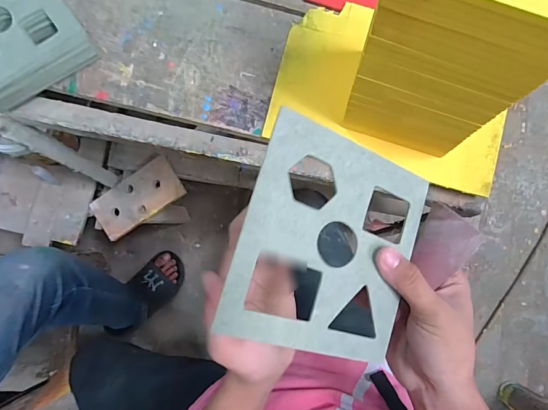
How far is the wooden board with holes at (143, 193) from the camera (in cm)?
72.6
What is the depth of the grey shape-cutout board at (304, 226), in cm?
22.6
